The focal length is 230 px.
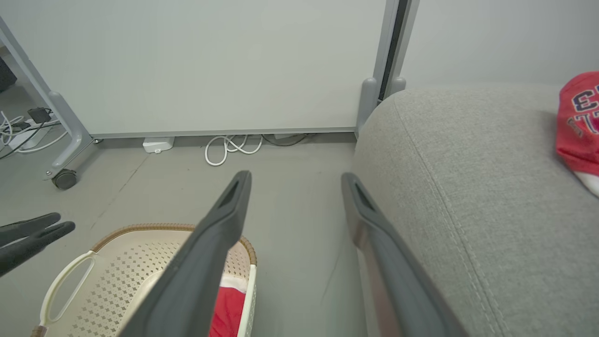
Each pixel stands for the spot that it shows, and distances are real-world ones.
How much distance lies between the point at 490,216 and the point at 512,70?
668mm

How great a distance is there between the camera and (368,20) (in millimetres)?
527

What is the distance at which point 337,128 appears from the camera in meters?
0.741

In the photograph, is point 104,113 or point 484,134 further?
point 104,113

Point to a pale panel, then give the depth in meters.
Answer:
(234, 70), 0.611 meters

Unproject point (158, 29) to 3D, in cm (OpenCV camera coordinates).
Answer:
(-33.7, -33.5, 54.2)

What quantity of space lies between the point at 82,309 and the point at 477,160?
579 mm

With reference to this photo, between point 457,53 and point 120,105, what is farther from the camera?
point 120,105

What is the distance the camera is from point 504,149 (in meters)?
0.216

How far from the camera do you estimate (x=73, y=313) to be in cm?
32.7

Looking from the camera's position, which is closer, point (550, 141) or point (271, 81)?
point (550, 141)

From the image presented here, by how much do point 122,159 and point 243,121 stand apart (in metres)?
0.455

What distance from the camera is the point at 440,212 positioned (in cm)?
19.9

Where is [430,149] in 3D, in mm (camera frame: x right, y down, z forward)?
(146, -20, 248)

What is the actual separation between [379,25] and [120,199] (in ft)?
2.745

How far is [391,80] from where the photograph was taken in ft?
2.053

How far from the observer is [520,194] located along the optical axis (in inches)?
7.03

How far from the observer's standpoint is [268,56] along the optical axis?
23.09 inches
